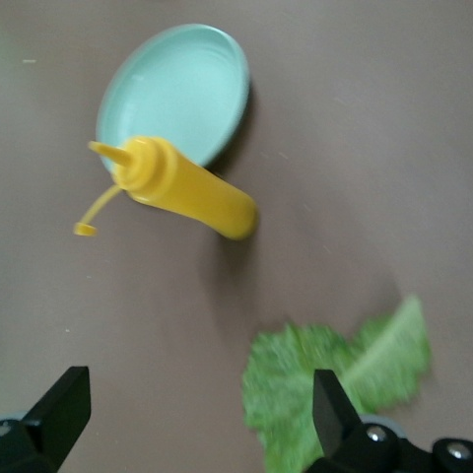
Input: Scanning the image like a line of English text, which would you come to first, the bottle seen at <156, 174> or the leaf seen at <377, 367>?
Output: The bottle.
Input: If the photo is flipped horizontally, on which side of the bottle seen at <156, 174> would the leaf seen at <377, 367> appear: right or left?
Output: Left.
